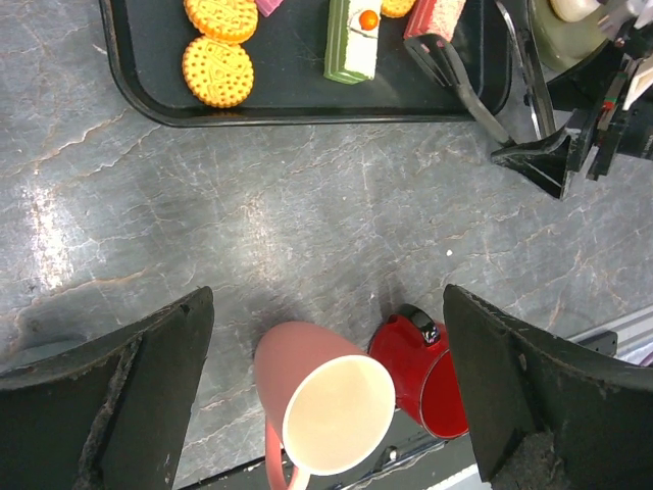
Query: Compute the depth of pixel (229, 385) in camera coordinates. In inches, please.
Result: 12.9 inches
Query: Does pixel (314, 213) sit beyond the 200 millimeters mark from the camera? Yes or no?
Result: Yes
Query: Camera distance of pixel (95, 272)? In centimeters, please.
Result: 27.1 centimeters
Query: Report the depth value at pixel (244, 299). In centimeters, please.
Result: 32.2 centimeters
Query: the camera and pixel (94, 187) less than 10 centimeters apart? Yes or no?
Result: No
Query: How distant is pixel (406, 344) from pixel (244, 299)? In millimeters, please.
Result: 141 millimeters
